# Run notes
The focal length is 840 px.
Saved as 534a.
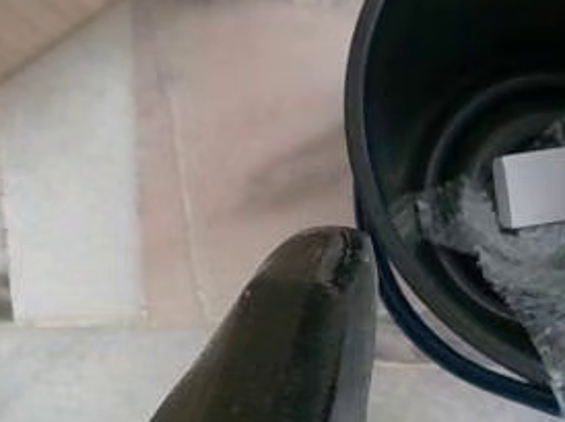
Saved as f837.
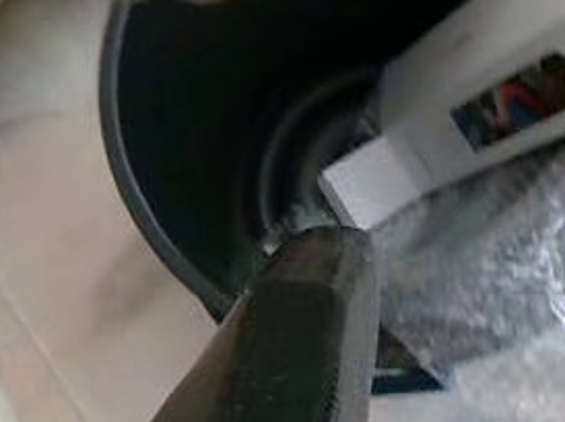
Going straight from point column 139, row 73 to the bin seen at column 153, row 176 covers 52 millimetres.
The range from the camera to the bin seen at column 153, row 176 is 433 millimetres.
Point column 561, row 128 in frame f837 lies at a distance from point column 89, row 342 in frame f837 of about 411 millimetres.
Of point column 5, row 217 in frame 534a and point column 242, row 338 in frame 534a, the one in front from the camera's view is point column 242, row 338 in frame 534a.
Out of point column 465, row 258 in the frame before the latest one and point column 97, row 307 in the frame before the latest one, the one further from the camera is point column 97, row 307 in the frame before the latest one.
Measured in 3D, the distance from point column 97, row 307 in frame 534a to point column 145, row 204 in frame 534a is 88 millimetres.
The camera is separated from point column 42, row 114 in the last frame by 715 millimetres.
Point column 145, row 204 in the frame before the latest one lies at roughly 695 millimetres from the camera.
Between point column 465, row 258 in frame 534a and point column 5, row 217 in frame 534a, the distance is 378 millimetres.
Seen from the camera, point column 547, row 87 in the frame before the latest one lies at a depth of 626 millimetres.
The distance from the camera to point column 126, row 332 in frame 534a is 686 millimetres.
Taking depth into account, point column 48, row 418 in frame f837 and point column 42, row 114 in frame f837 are 239 millimetres apart.
